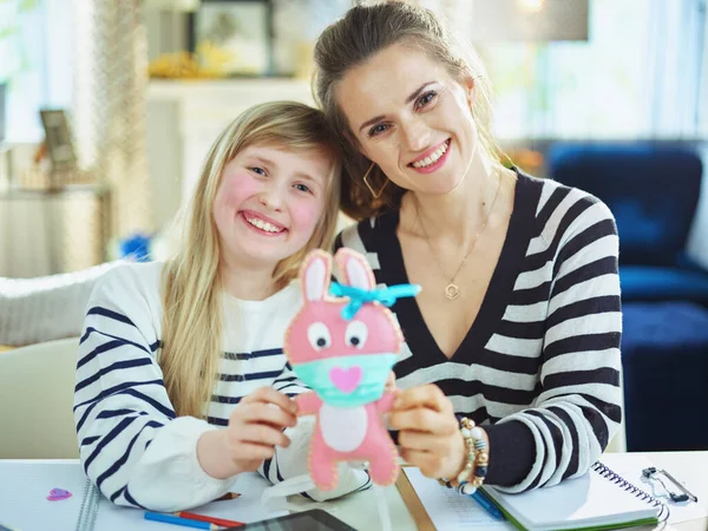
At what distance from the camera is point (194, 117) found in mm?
4637

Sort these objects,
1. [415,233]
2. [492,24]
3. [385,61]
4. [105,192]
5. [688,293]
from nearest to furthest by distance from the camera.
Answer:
[385,61], [415,233], [492,24], [688,293], [105,192]

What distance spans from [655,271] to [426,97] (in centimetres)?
306

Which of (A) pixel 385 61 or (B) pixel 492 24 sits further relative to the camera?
(B) pixel 492 24

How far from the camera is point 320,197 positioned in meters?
1.24

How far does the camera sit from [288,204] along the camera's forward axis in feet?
3.89

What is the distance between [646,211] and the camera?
4.10 metres

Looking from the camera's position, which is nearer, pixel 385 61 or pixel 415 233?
pixel 385 61

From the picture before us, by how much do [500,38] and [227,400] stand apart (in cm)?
123

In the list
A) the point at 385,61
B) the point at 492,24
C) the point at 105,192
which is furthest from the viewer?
the point at 105,192

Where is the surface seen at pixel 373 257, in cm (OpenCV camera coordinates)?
(3, -1, 145)

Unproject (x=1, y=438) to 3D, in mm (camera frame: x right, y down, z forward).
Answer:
(-562, 276, 1308)

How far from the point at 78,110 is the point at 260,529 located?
14.9 ft

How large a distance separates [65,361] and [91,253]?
346 centimetres

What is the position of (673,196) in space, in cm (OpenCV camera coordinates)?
(160, -35, 411)

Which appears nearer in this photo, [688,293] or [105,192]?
[688,293]

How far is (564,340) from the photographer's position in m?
1.17

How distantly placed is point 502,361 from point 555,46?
12.3 feet

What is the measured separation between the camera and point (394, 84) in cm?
121

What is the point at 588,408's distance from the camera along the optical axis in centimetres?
107

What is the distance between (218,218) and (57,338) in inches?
27.9

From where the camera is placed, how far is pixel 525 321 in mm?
1295

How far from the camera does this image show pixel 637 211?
4.10 meters
